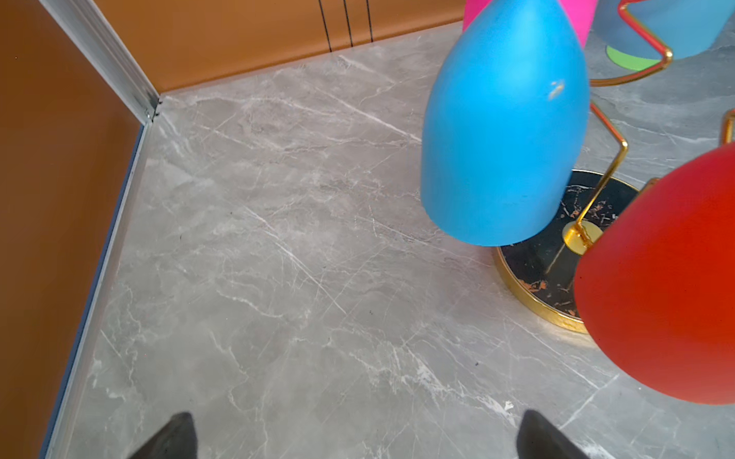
* **closer to viewer pixel (60, 321) vs pixel (468, 366):** pixel (468, 366)
* **camera-to-pixel (578, 290) distance:** 7 in
* **range pixel (468, 366) to pixel (204, 84):** 23 in
* **distance pixel (484, 404) to pixel (578, 290):** 6 in
